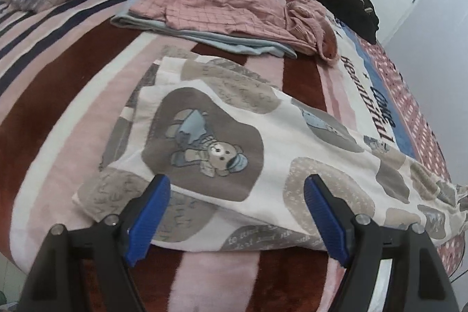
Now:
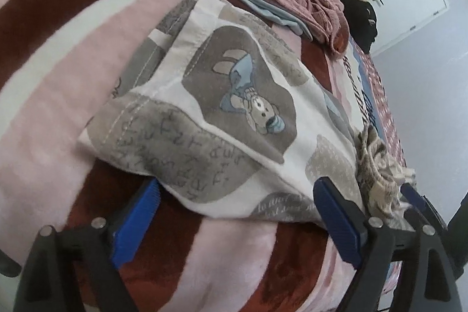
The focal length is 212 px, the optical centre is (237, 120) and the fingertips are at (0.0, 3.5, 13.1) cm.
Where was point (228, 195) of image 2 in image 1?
[198, 233]
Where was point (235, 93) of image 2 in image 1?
[190, 148]
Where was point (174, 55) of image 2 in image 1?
[137, 129]
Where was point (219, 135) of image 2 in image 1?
[169, 188]
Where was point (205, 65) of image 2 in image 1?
[160, 132]
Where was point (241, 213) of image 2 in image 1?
[214, 247]
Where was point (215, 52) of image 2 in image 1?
[167, 118]
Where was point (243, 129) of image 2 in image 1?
[194, 178]
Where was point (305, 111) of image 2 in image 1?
[277, 138]
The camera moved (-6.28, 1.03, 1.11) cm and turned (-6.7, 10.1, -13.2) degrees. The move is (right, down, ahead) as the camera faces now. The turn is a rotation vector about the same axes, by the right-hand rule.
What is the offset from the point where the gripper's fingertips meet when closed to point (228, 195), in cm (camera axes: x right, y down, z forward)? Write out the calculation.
Match in image 1: (198, 233)
Lens distortion: too large to triangulate
Depth by eye ≈ 11.8 cm
Right of the camera ≈ -0.5 cm
Down from the camera ≈ 4.4 cm
From the fingertips = (right, down, depth) − fingertips = (-0.5, 4.4, 11.8) − (0.0, 3.5, 13.1) = (-0.5, 0.9, -1.3) cm
Between the fingers? yes
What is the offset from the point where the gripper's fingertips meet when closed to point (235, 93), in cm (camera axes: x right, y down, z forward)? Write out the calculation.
Match in image 1: (190, 148)
Lens distortion: small
With the camera's turn undone = (190, 148) rotated by (6.7, -10.1, 13.2) degrees = (147, 108)
Shift in x = 147 − 235 = -88 px
Pixels from centre = 147 − 237 = -90 px
Depth = (focal length × move right − pixels from centre × move ahead) / shift = (212 × (-6.28) − (-90) × 1.11) / (-88) = (-1331.36 − (-99.9)) / (-88) = -1231.46 / (-88) = 14.0 cm
Right of the camera = (x − centre x) × depth / focal length = (235 − 237) × 14.0 / 212 = -0.1 cm
Down from the camera = (y − centre y) × depth / focal length = (93 − 120) × 14.0 / 212 = -1.8 cm
From the fingertips = (right, down, depth) − fingertips = (-0.1, -1.8, 14.0) − (0.0, 3.5, 13.1) = (-0.1, -5.3, 0.9) cm
Between the fingers? no
